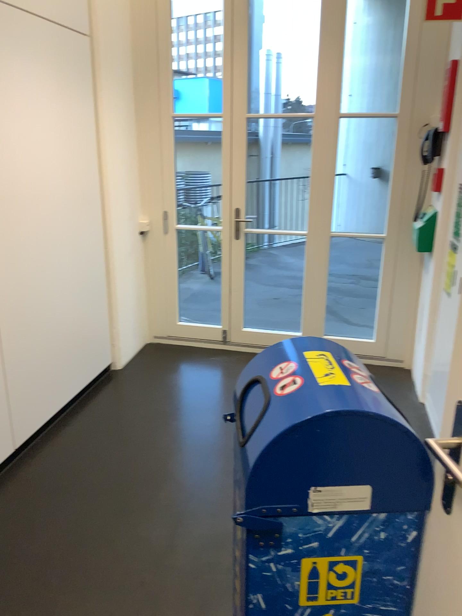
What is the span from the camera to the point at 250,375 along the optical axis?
121cm

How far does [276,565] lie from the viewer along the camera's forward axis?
1058 millimetres

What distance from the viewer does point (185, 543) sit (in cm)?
206

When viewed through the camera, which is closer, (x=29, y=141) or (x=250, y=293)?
(x=29, y=141)

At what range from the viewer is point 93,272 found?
3.29 metres

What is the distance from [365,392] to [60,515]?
1.73 meters

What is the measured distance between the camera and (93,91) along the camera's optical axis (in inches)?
123

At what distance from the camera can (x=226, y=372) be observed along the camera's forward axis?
11.8 ft

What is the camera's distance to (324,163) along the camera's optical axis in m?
3.40

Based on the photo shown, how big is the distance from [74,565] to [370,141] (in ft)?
9.68

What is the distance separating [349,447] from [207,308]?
3.29 m

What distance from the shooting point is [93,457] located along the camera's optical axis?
2.61 meters

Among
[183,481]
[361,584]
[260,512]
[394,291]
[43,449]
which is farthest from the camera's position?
[394,291]

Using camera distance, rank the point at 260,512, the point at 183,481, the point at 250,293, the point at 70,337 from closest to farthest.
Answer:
the point at 260,512
the point at 183,481
the point at 70,337
the point at 250,293

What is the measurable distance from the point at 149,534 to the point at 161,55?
302 centimetres

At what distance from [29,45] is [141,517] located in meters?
2.24

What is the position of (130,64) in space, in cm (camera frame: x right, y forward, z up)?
(-66, 335, 155)

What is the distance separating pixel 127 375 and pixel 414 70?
272cm

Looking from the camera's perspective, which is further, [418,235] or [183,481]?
[418,235]

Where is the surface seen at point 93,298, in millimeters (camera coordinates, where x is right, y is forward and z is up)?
(-882, 3309, 18)

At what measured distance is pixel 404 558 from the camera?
3.49 feet

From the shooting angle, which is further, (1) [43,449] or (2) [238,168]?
(2) [238,168]

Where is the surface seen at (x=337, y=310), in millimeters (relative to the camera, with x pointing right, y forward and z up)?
(949, 4535, -81)
